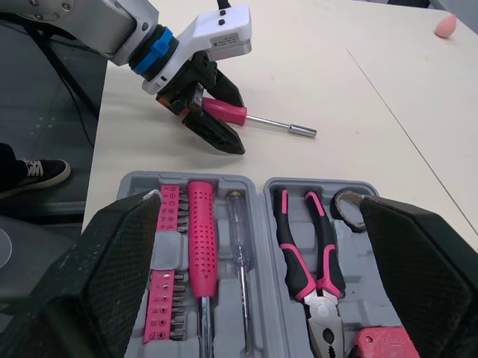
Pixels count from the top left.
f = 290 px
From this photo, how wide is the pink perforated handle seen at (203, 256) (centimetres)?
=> 2.1
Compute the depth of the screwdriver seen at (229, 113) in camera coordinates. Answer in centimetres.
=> 33.7
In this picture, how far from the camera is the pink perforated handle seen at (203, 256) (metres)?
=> 0.224
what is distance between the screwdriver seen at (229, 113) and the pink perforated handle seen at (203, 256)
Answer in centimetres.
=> 17.8
